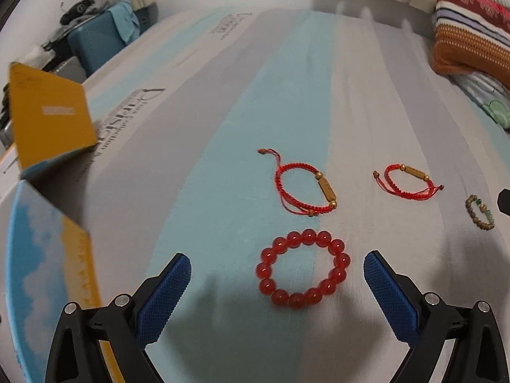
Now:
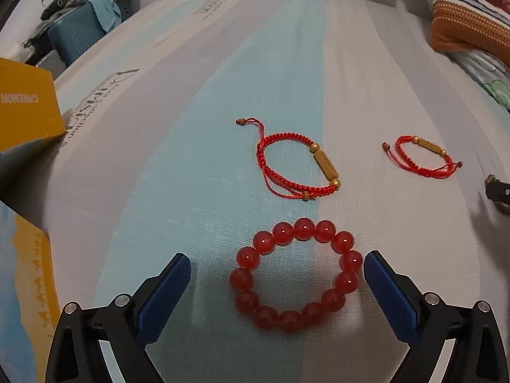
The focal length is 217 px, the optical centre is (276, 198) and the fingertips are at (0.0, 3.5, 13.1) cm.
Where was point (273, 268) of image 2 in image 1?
[286, 264]
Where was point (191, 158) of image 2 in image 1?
[223, 179]
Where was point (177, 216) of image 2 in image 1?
[214, 224]
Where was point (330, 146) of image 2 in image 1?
[331, 174]
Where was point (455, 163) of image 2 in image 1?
[436, 186]
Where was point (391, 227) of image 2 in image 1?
[374, 237]
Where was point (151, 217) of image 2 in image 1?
[192, 224]
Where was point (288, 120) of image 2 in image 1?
[299, 149]
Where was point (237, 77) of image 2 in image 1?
[256, 108]
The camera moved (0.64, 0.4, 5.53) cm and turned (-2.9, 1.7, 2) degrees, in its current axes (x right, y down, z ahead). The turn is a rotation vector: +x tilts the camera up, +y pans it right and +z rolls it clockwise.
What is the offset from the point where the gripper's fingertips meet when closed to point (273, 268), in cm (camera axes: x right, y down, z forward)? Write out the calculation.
Match in image 1: (286, 264)
Lens distortion: small
Without the rotation = (286, 264) rotated by (2.9, -1.7, -2) degrees = (282, 252)
Shift in y = 252 - 268 = -16 px
Pixels from centre = 252 - 198 = 54 px
Depth = (focal length * move down - pixels from centre * move ahead) / shift = (217 * 0.4 - 54 * 5.53) / (-16) = (86.8 - 298.62) / (-16) = -211.82 / (-16) = 13.2 cm
Right of the camera ≈ -0.2 cm
Down from the camera ≈ 4.5 cm
From the fingertips = (right, down, depth) - fingertips = (-0.2, 4.5, 13.2) - (0.0, 3.5, 13.1) = (-0.2, 1.0, 0.1) cm
Between the fingers? yes
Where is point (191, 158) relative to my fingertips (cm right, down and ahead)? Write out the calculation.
Match in image 1: (223, 179)
Lens distortion: too large to triangulate
Estimated depth ≈ 17.0 cm
Right of the camera ≈ -7.2 cm
Down from the camera ≈ -3.4 cm
From the fingertips = (right, down, depth) - fingertips = (-7.2, -3.4, 17.0) - (0.0, 3.5, 13.1) = (-7.2, -6.9, 3.9) cm
Between the fingers? no
